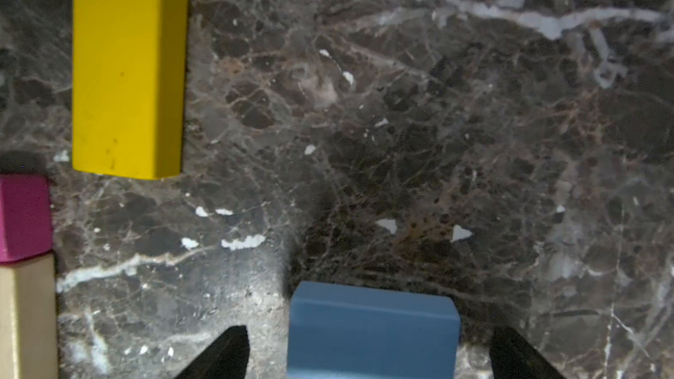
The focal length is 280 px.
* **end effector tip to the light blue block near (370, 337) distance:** 0.004m
